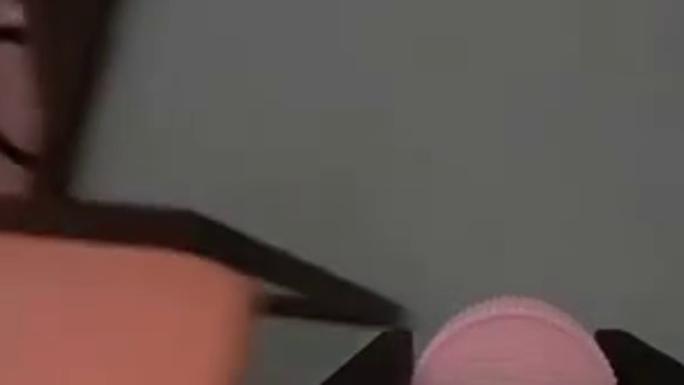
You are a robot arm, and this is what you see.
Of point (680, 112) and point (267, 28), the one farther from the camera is point (267, 28).
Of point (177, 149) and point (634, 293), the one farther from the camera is point (177, 149).
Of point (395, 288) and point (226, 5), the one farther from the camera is point (226, 5).
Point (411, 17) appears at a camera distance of 15.2 inches.
